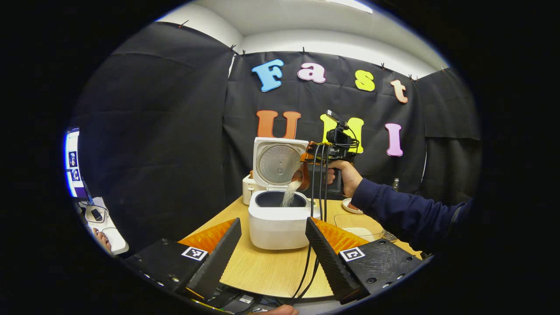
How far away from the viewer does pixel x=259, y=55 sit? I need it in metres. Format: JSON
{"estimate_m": 0.914}

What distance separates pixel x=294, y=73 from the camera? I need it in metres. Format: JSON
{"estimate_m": 0.921}

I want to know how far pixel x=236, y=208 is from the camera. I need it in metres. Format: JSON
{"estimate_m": 0.659}

